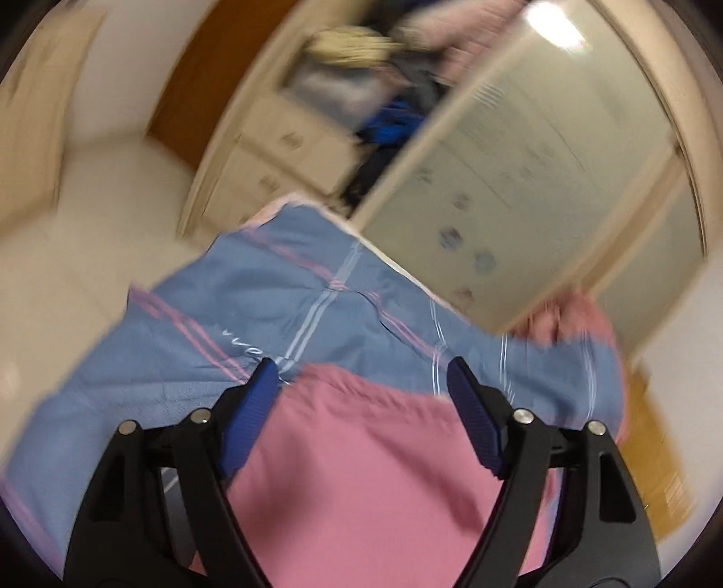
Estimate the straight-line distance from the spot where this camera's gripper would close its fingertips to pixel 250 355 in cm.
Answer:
23.1

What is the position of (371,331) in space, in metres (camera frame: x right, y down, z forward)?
(0.017, 0.081, 0.521)

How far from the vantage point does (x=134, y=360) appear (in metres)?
0.215

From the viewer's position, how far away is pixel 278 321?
0.405m

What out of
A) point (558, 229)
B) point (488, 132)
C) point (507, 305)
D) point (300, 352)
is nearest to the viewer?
point (300, 352)

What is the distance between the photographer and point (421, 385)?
523 mm

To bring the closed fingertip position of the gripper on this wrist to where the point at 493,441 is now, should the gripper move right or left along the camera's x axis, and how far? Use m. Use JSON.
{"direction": "right", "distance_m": 0.040}

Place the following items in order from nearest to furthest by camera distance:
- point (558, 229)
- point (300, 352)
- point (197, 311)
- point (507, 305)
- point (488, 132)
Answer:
point (197, 311), point (300, 352), point (488, 132), point (558, 229), point (507, 305)

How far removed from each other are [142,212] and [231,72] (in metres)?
0.904

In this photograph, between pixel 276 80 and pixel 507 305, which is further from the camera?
pixel 507 305

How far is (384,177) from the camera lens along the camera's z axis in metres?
0.864

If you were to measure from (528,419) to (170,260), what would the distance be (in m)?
1.240

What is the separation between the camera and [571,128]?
67.3cm

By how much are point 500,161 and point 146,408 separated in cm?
106.3

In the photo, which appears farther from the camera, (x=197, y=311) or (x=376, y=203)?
(x=376, y=203)

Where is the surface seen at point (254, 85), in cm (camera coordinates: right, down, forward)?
(-36.7, -69.2, 71.1)

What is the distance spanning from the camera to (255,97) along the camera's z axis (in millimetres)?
768

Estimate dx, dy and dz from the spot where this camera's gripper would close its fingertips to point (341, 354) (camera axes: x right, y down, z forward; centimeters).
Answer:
(-3.3, 7.0, 30.4)

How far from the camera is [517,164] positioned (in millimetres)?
790

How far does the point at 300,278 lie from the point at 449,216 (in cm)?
63.5

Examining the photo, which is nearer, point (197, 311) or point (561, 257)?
point (197, 311)

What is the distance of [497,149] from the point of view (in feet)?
2.543

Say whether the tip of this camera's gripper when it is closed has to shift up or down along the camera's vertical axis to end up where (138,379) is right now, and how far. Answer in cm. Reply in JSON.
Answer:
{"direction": "down", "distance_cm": 5.8}

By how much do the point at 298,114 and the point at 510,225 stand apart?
87.2cm

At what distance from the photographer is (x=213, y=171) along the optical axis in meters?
0.917

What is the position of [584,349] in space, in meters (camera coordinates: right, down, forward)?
(0.754, 0.208, 0.703)

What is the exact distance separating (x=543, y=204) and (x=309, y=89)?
0.949 m
